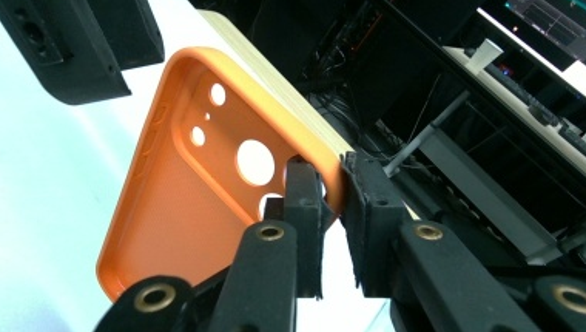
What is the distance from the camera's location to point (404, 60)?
1.653 meters

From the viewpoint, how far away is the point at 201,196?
13.0 cm

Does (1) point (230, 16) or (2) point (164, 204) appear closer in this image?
(2) point (164, 204)

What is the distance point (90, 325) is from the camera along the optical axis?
0.214 metres

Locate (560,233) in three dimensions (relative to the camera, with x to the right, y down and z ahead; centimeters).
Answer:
(136.5, 34.6, 166.4)

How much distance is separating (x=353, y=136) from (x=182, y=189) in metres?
1.844

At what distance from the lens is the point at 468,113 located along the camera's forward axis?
1.798 metres

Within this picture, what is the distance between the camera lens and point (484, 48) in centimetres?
112.9

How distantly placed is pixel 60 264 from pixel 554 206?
208.5 centimetres

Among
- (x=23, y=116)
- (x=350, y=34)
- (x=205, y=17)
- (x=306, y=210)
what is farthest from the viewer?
(x=350, y=34)

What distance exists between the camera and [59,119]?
11.76 inches

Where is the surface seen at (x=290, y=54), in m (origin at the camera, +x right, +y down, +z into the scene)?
(-0.010, -0.565, 1.692)

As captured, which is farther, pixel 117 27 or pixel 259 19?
pixel 259 19

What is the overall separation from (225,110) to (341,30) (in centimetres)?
197.3

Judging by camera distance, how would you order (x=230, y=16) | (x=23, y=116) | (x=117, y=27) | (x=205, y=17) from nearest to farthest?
(x=117, y=27) < (x=23, y=116) < (x=205, y=17) < (x=230, y=16)

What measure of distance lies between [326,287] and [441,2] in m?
1.590

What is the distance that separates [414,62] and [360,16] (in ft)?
1.817

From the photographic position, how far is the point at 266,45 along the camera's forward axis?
1.710m

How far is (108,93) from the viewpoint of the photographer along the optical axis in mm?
114

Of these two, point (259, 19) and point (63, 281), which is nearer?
point (63, 281)

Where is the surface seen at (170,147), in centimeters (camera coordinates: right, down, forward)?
(-4.6, -0.7, 12.8)

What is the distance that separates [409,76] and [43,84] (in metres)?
1.677

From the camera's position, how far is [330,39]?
1855 mm
